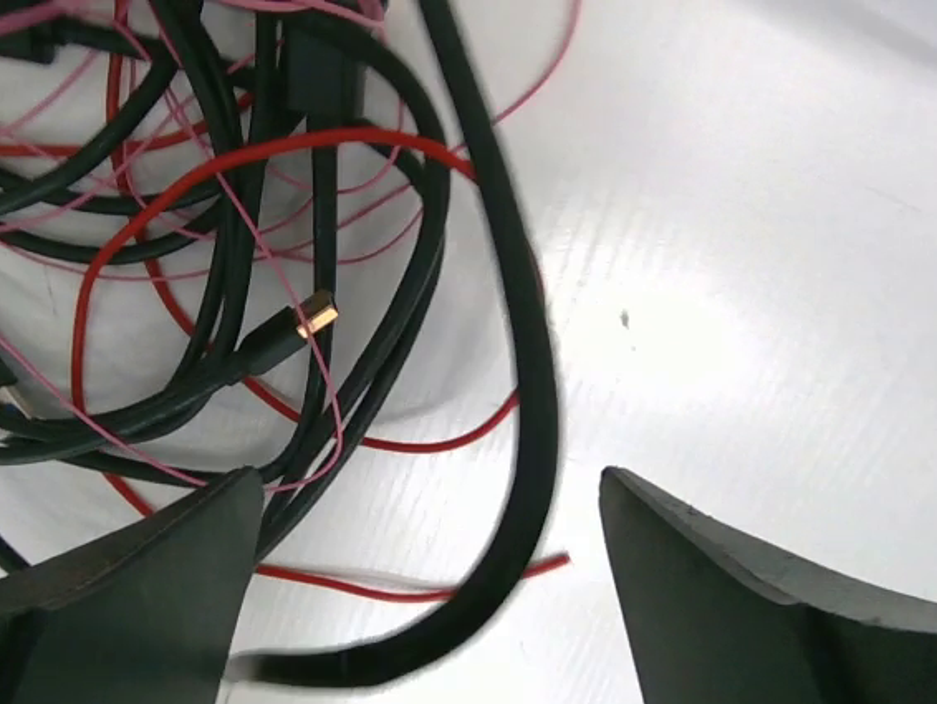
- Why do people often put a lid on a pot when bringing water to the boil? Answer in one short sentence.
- A lid traps heat, so the water boils sooner.
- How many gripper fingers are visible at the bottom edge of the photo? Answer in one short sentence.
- Two gripper fingers are visible.
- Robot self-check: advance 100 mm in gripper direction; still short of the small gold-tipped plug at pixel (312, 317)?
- no
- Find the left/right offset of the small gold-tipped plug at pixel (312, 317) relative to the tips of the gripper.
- 32 mm left
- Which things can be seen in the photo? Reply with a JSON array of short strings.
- ["black cables", "red wire", "thin pink wire", "cable connectors", "gripper fingers"]
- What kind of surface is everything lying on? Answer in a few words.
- A shiny white surface
